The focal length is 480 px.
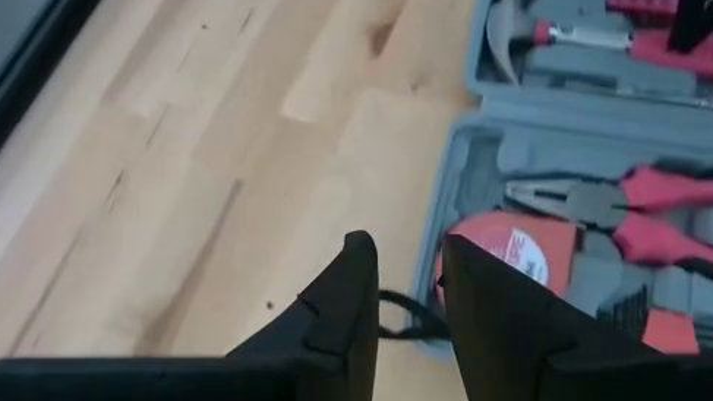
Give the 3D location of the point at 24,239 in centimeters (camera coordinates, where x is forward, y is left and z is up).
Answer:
(31.0, 21.4, -2.5)

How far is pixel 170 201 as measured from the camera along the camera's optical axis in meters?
0.294

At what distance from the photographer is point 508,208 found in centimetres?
23.8

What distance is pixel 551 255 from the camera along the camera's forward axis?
217 mm

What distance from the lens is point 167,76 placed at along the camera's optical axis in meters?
0.324

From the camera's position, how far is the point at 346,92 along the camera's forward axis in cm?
29.0

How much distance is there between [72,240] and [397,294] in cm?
20.8

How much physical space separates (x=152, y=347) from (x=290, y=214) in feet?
0.347

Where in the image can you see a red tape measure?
(505,256)

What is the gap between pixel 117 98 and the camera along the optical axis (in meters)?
0.328

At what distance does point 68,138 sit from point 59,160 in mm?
16

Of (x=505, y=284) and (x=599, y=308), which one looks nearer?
(x=505, y=284)

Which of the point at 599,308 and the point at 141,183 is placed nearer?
the point at 599,308

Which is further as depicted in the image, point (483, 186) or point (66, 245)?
point (66, 245)

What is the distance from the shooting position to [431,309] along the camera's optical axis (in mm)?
239

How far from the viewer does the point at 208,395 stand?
36mm

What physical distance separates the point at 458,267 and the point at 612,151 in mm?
176

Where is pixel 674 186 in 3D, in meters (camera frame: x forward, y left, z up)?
(0.213, -0.147, 0.006)
